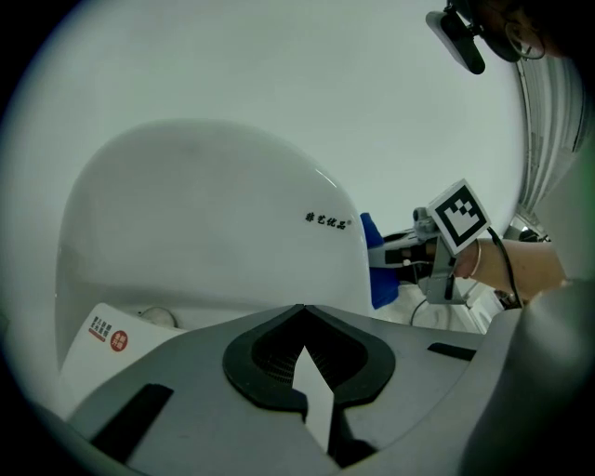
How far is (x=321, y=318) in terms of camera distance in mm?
84

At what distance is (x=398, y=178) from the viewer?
46.0 centimetres

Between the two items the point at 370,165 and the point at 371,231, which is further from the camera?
the point at 370,165

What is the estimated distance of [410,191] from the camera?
50.4cm

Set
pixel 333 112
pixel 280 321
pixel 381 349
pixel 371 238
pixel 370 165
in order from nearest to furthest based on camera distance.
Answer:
pixel 381 349 → pixel 280 321 → pixel 371 238 → pixel 333 112 → pixel 370 165

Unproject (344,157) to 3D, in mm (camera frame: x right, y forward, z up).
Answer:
(141, 395, 251)

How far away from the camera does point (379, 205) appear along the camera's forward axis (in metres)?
0.523

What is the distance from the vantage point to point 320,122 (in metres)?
0.322

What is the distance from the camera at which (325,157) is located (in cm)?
38.8

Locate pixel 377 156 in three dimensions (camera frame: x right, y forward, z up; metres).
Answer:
(0.266, 0.402, 0.274)

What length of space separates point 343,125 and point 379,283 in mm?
418

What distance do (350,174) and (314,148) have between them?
0.496 feet

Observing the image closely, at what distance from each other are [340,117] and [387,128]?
6.66 inches

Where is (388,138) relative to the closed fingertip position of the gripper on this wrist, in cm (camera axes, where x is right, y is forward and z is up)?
(28.6, 25.3, 38.1)

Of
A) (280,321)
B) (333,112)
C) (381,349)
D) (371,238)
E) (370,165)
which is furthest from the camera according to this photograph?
(370,165)

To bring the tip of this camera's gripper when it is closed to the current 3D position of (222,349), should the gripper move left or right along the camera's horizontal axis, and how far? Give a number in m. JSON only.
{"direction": "left", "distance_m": 0.044}

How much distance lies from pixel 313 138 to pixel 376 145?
21.2cm

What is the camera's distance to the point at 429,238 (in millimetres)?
140

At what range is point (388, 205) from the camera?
0.532 m

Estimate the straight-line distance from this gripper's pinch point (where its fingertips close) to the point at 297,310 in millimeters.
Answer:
18

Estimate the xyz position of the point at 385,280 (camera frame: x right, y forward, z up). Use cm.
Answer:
(14.0, 20.2, -7.1)

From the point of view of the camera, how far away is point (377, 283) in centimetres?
20.3

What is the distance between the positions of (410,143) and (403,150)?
44 millimetres

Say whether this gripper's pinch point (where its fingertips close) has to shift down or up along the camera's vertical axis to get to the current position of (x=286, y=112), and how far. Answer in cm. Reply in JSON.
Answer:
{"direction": "up", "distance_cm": 38.2}

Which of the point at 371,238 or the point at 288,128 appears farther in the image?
the point at 288,128

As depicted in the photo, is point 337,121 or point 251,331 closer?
point 251,331

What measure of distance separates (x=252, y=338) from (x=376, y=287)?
209mm
